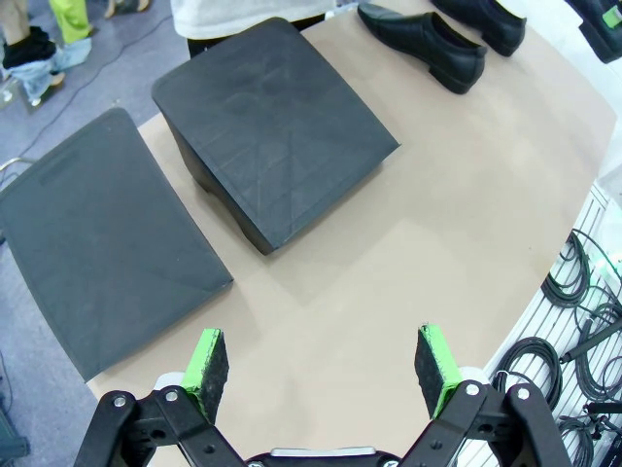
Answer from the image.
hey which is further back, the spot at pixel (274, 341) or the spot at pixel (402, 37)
The spot at pixel (402, 37).
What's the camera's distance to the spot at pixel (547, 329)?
58.2 centimetres.
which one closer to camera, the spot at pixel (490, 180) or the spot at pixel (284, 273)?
The spot at pixel (284, 273).
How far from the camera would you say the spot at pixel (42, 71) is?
142.9 centimetres.
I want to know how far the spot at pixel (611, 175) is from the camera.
141.7 centimetres.
